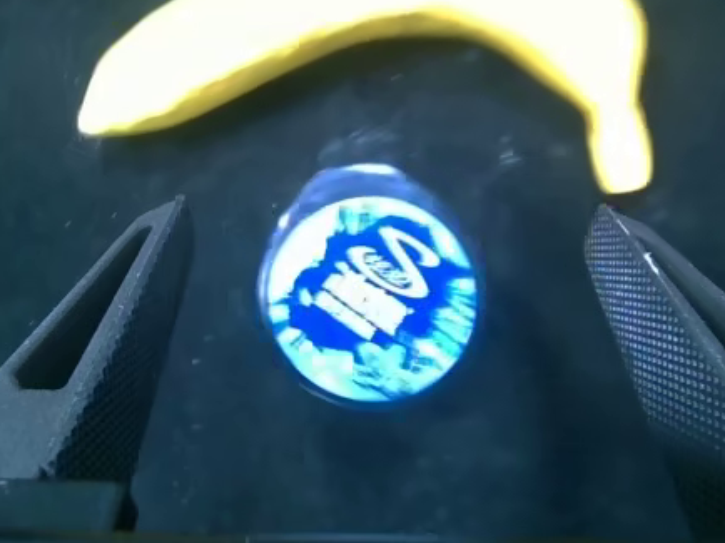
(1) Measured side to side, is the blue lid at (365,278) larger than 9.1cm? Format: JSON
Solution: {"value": false}
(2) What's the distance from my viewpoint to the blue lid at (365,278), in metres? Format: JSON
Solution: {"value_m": 0.106}
